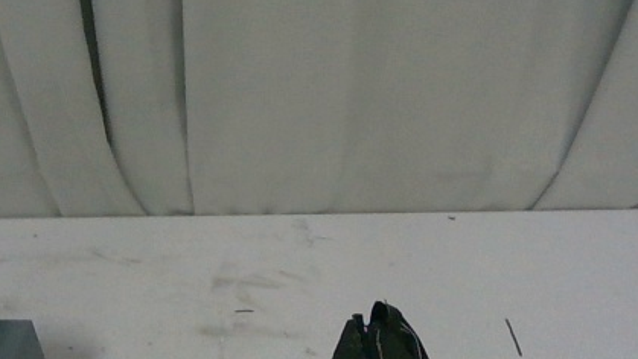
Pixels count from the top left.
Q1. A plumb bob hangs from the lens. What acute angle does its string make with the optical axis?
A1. 58°.

